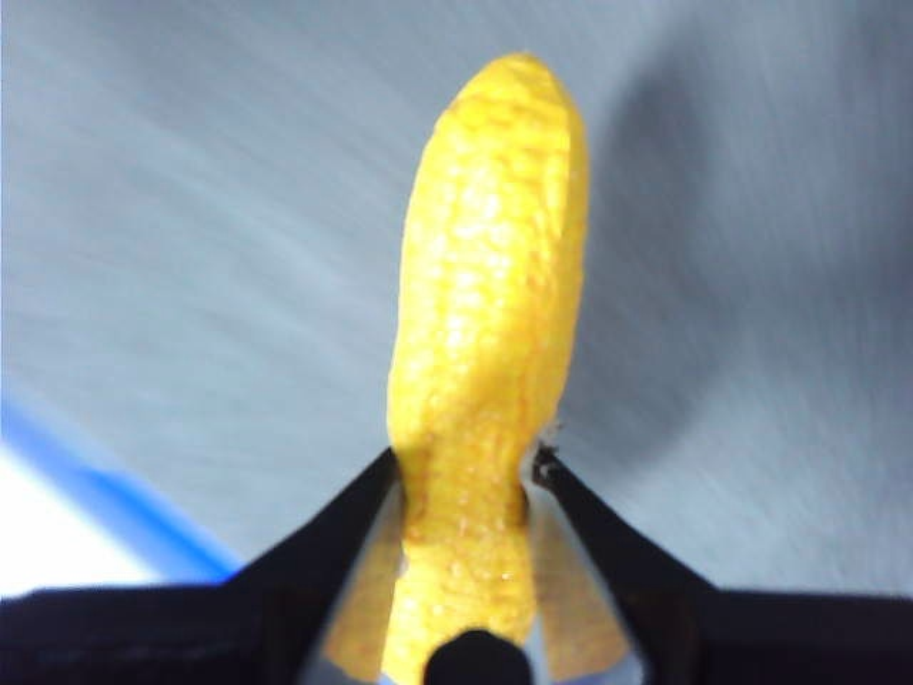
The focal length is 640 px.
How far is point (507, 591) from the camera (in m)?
0.118
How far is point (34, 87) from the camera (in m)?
0.234
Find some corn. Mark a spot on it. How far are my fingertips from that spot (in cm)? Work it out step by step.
Where the fingertips would meet: pixel (467, 464), depth ≈ 13.4 cm
Corn: pixel (485, 286), depth ≈ 10.6 cm
Forward = object depth - fingertip depth = 10.6 - 13.4 = -2.8 cm
Right of the fingertips ≈ 0.3 cm
Down from the fingertips ≈ -3.5 cm
Distance = √(forward² + right² + down²) = √((-2.8)² + 0.3² + (-3.5)²) = 4.5 cm
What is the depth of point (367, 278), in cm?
22.1
